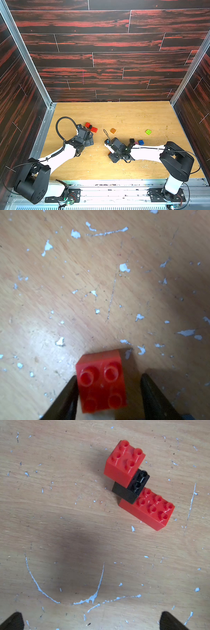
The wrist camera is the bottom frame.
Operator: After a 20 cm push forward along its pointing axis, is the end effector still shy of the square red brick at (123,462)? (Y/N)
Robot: N
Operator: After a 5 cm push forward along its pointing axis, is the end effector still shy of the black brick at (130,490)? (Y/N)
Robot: Y
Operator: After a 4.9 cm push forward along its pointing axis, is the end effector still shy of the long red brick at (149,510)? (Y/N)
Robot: Y
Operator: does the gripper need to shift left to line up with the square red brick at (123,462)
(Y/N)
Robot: N
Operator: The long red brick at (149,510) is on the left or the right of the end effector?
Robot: right
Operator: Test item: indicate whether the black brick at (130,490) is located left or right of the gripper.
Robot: right
